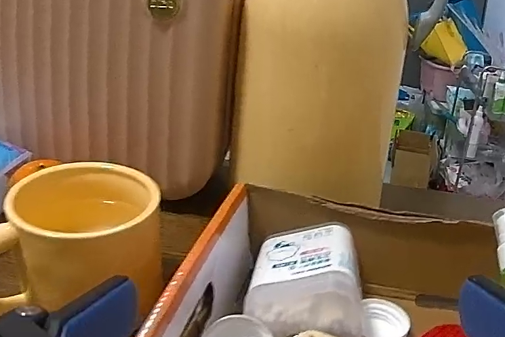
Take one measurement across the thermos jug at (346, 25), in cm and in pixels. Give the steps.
Real size: about 14.8 cm
Opposite edges: (245, 5), (422, 40)
Apparent size = sqrt((422 - 245)^2 + (40 - 5)^2) = 180 px
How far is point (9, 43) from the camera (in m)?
0.374
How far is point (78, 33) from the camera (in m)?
0.369
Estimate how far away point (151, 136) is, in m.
0.397
